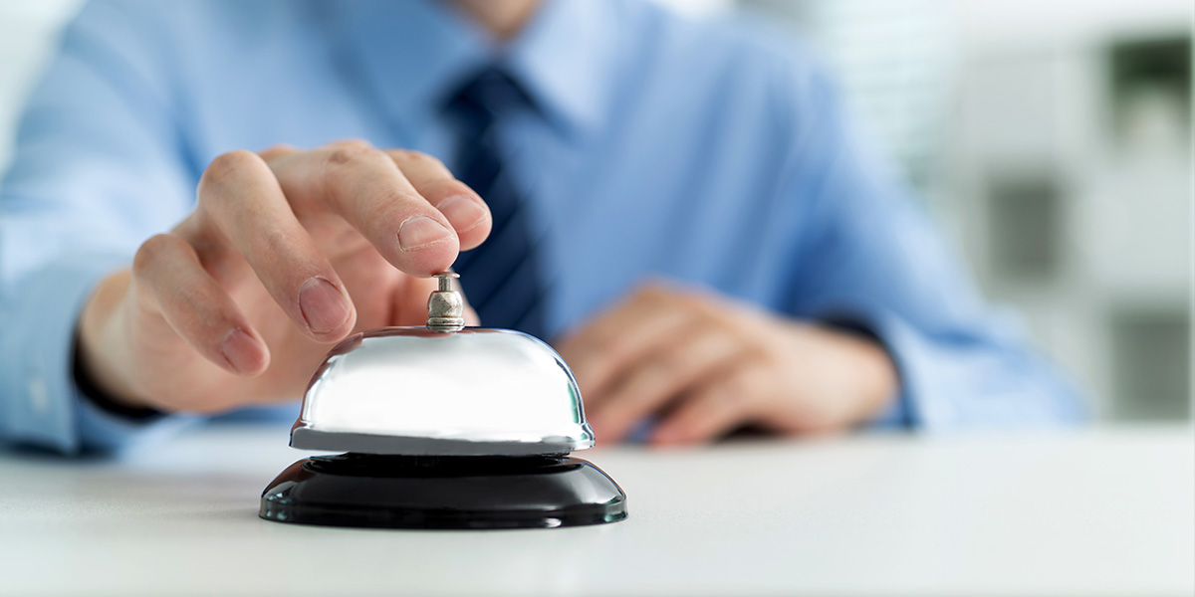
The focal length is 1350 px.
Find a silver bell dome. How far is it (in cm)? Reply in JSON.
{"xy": [443, 390], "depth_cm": 37.8}
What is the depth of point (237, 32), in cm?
80.7
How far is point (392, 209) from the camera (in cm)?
40.6
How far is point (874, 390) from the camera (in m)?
0.66
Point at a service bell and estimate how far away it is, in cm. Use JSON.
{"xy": [442, 434], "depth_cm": 37.5}
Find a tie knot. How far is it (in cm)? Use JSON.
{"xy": [488, 97], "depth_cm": 78.7}
